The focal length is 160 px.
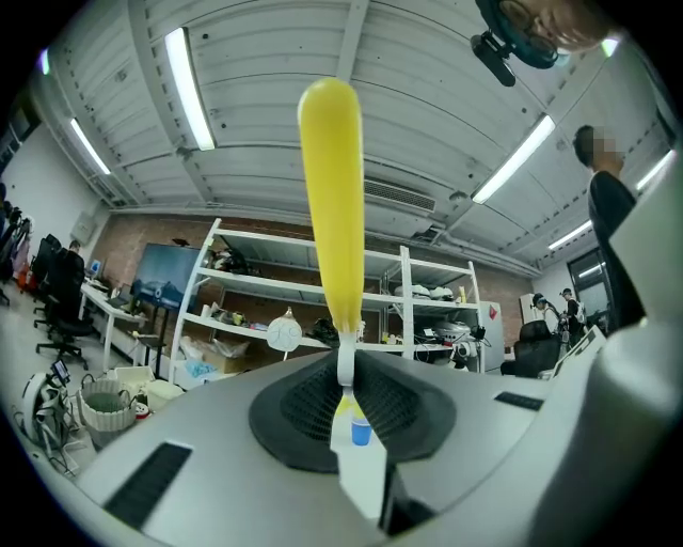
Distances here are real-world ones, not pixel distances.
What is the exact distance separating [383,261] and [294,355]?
4.872 ft

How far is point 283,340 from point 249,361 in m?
1.57

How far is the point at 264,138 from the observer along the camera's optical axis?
4.734 ft

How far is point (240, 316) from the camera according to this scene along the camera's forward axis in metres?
1.26

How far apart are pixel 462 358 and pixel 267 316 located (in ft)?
7.21

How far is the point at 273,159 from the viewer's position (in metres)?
1.72

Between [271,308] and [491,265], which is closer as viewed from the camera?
[271,308]

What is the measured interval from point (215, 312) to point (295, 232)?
1495 millimetres

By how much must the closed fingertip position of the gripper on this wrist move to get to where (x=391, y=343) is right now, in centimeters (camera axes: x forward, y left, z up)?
(134.5, -44.0, -64.1)

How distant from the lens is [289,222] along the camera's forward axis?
2325 millimetres

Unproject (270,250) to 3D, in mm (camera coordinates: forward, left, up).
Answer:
(1716, 834, 238)

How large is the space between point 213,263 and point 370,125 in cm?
206.7

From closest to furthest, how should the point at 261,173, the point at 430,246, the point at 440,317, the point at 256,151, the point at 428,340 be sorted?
1. the point at 428,340
2. the point at 256,151
3. the point at 261,173
4. the point at 440,317
5. the point at 430,246

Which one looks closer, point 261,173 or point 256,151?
point 256,151

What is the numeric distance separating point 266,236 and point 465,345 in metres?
2.27

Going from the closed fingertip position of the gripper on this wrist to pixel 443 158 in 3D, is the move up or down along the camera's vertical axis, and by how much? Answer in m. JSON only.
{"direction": "up", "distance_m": 1.383}

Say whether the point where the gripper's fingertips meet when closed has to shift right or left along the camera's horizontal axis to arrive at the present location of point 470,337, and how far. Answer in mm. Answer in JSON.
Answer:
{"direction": "right", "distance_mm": 1323}

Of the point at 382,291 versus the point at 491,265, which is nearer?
the point at 382,291

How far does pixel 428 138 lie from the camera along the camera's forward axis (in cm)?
132.2

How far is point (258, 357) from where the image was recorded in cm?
162.2

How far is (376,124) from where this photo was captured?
128.5 centimetres

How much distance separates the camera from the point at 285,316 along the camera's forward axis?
608 mm

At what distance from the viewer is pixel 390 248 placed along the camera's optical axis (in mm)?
2486

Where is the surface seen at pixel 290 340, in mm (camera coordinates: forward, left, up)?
(554, 199, -254)

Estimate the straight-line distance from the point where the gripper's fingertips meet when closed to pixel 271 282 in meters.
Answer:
1.35

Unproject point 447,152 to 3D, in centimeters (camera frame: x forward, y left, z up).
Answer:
(140.9, -117.4, 136.4)

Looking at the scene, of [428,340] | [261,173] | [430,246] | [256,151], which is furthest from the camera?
[430,246]
